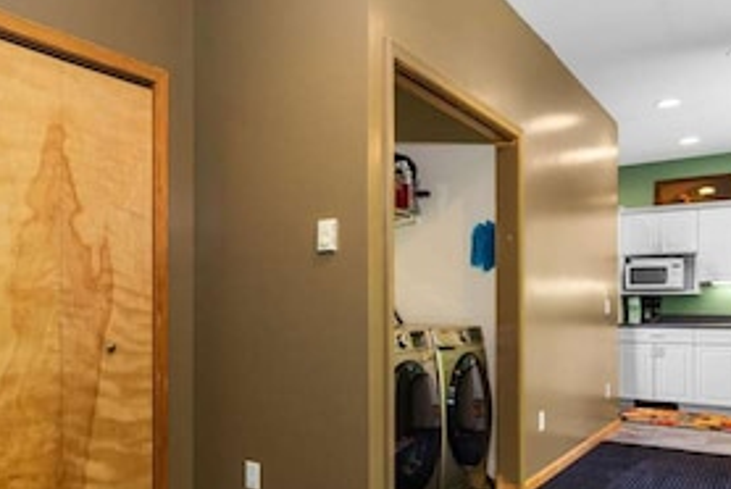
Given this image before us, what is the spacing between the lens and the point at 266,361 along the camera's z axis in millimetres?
2551

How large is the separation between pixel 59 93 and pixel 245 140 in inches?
28.9

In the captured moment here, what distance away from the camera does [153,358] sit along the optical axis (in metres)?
2.55

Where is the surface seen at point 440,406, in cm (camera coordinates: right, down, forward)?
(30, 74, 317)

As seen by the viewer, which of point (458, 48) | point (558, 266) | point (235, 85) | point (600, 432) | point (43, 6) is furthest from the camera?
point (600, 432)

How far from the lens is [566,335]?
15.7 ft

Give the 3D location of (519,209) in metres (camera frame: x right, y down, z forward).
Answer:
(0.75, -0.17, 3.90)

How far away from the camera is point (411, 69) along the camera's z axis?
2.75m

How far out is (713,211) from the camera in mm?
7826

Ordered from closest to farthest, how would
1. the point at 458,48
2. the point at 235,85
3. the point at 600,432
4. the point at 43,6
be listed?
the point at 43,6 < the point at 235,85 < the point at 458,48 < the point at 600,432

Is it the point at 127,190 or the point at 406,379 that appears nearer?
the point at 127,190

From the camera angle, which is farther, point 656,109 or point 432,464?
point 656,109

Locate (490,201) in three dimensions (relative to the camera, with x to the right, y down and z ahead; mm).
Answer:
(631, -220, 4055)

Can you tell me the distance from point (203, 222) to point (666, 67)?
3703 millimetres

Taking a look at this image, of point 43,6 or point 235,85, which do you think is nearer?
point 43,6

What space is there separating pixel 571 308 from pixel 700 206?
3603 mm

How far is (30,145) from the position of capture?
2146 mm

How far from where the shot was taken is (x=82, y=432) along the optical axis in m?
2.26

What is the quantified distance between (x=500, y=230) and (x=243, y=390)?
6.14 feet

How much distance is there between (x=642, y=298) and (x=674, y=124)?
2307 mm

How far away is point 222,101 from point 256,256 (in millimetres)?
663

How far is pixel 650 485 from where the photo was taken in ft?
13.8

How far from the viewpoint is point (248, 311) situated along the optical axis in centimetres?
261
